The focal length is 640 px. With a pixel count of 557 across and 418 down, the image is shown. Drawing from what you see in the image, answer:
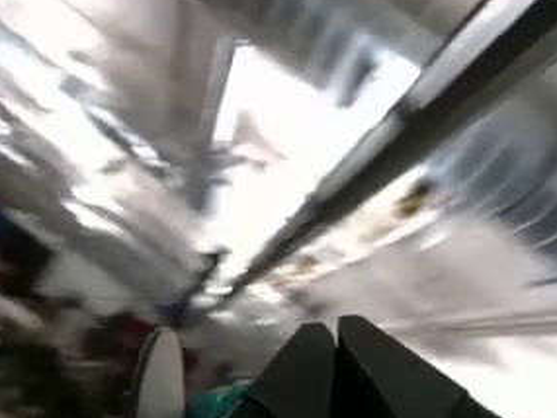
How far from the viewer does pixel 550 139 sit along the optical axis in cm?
271.4

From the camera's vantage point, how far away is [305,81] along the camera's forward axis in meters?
2.900

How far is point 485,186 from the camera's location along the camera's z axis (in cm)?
280.2

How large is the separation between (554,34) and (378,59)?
1346 millimetres

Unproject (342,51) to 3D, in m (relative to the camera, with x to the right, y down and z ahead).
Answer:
(0.265, -0.649, 2.655)

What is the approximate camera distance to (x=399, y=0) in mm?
2581

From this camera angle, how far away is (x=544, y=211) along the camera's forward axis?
272.4cm

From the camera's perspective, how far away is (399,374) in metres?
0.081

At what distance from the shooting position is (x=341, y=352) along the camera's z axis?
89mm

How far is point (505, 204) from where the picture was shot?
9.255ft

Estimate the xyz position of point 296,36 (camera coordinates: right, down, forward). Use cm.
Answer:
(7.3, -73.0, 271.5)
